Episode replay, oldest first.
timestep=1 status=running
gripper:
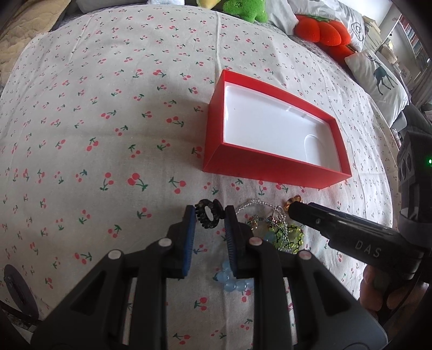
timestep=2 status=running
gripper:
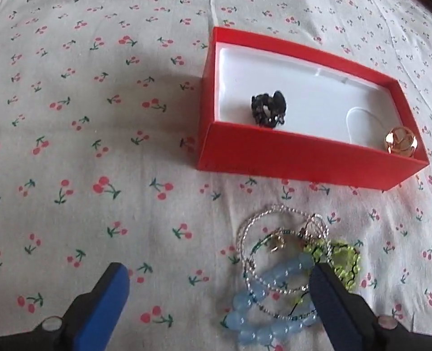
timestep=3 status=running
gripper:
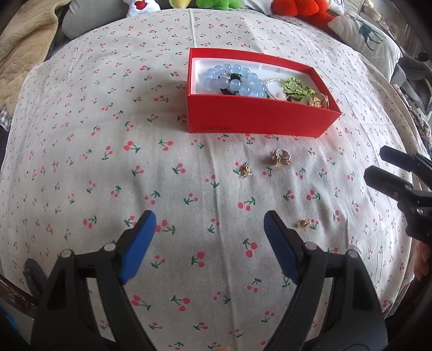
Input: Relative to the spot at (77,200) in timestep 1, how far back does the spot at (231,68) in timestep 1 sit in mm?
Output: 109
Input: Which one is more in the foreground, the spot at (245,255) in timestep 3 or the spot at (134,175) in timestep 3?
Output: spot at (245,255) in timestep 3
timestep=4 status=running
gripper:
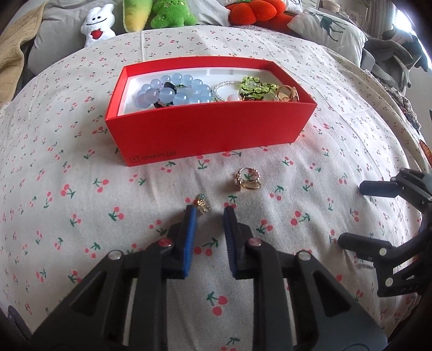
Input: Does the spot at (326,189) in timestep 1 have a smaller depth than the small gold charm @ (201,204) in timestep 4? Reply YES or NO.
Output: NO.
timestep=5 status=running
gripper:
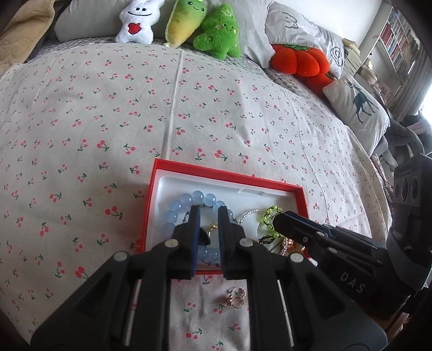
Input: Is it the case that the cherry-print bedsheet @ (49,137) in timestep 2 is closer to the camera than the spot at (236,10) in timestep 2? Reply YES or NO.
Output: YES.
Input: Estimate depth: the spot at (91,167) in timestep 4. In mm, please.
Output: 124
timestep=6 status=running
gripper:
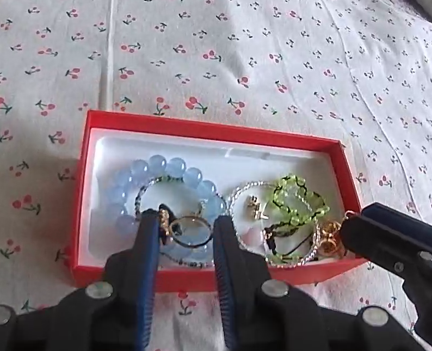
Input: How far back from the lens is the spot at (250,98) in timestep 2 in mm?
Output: 183
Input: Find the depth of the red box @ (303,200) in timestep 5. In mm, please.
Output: 178
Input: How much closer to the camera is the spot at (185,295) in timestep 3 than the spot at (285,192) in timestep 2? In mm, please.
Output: 91
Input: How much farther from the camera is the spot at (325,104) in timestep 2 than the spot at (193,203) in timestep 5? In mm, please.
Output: 54
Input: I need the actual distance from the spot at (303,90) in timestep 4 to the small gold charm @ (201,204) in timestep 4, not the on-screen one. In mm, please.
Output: 146
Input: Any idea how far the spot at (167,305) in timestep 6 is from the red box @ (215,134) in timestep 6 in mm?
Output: 110
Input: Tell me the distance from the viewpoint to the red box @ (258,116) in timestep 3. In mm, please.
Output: 154
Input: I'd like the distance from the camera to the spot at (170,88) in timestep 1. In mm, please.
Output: 183
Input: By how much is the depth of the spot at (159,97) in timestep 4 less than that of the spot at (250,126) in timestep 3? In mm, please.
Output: 63
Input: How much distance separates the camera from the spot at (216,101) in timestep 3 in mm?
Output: 135
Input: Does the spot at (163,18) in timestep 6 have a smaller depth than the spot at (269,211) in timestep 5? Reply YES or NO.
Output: NO.
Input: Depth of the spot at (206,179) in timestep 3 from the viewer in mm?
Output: 153
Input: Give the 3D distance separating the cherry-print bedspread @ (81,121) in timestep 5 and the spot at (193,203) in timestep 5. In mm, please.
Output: 196
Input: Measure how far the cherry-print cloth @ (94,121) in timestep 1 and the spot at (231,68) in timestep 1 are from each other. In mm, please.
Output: 205
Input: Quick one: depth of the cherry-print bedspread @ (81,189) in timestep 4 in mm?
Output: 110
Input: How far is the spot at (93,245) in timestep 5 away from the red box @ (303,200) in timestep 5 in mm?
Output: 236
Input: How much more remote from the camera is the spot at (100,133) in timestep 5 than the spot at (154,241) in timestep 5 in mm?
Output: 64
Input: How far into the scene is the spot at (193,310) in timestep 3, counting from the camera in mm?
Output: 99
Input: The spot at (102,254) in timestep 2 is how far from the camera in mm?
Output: 149
